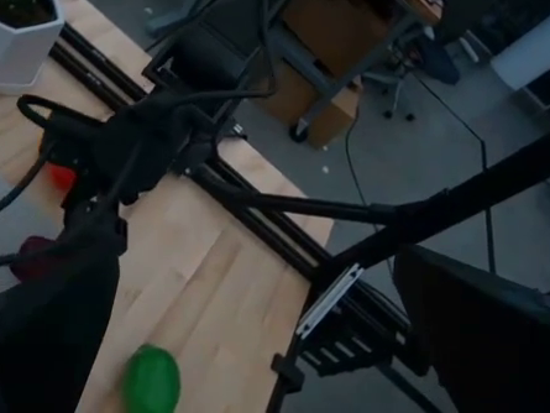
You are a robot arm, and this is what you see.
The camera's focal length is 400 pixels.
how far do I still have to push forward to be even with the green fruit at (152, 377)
25.9 cm forward.
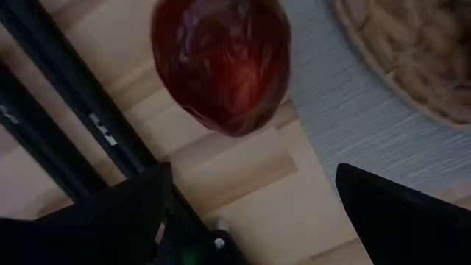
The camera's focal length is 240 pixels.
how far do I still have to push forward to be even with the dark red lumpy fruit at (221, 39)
1.3 cm forward.
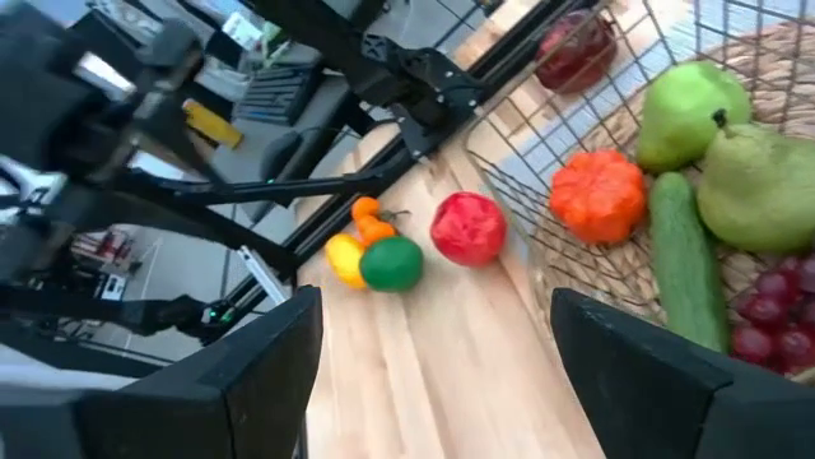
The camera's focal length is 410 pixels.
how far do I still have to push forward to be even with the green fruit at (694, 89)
23.1 cm forward.
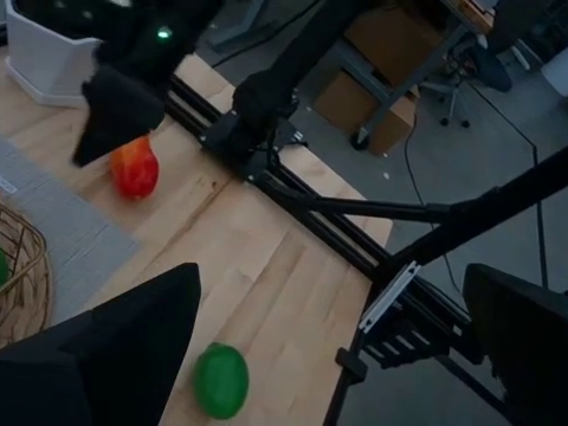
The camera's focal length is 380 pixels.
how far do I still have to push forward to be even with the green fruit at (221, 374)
26.9 cm forward.
